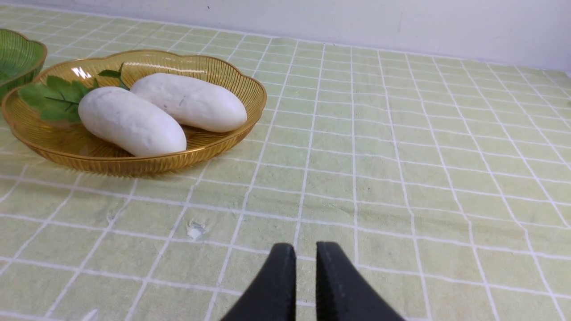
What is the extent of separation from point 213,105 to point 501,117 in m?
0.388

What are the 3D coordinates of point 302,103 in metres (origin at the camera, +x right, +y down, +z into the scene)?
(0.010, -0.085, 0.532)

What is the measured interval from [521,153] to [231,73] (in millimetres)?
358

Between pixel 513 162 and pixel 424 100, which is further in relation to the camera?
pixel 424 100

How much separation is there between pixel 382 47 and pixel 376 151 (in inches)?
14.30

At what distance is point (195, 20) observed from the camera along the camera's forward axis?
754 millimetres

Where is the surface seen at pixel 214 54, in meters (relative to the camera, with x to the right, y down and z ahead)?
(-0.128, -0.181, 0.647)

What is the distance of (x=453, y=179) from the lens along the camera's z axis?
1.379 feet

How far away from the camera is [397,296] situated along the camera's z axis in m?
0.291

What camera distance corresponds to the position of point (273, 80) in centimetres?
58.8

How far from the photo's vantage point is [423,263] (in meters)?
0.320

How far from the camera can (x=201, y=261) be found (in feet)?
0.979

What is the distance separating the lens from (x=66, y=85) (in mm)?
420

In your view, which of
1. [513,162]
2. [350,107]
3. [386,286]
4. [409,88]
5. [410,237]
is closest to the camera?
[386,286]

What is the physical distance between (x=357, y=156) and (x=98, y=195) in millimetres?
255

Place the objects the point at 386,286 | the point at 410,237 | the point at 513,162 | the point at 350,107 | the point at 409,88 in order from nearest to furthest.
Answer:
the point at 386,286 → the point at 410,237 → the point at 513,162 → the point at 350,107 → the point at 409,88

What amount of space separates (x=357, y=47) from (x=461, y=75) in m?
0.187

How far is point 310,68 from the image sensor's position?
0.634m

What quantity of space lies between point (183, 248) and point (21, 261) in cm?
10.9

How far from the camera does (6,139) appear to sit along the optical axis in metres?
0.396

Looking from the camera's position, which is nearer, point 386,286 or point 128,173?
point 386,286

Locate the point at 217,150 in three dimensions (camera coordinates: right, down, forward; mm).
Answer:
(-71, -16, 372)

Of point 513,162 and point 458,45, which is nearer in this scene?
point 513,162
